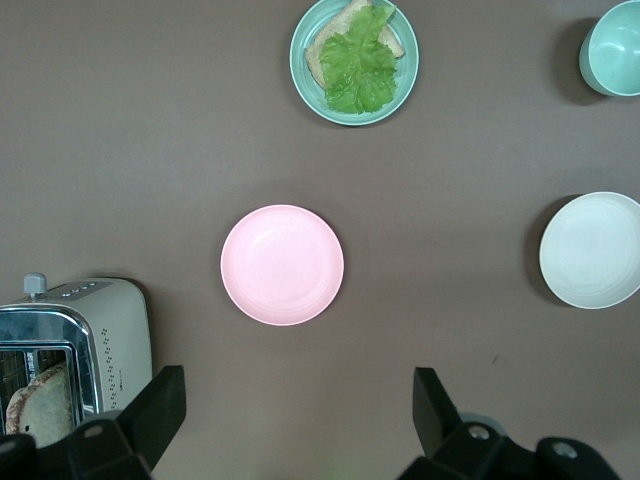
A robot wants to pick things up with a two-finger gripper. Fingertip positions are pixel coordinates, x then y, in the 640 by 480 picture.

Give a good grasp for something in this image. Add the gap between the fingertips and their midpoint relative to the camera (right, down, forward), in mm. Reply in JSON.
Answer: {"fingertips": [[222, 237], [249, 249]], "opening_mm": 48, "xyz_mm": [-145, -1, 642]}

